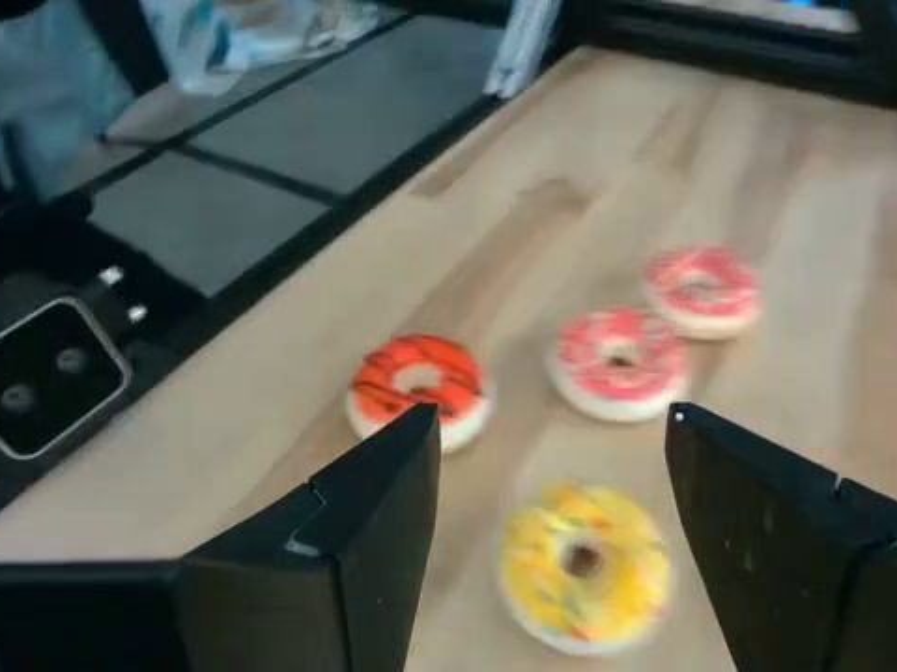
The yellow donut near column 589, row 559: how far in front of the fingers, along the direction the hand points in cm?
4.3 centimeters along the approach axis.
In the image from the wrist camera, what shift lines the gripper up on the yellow donut near column 589, row 559 in cm?
It needs 1.2 centimeters to the right and 6.5 centimeters down.
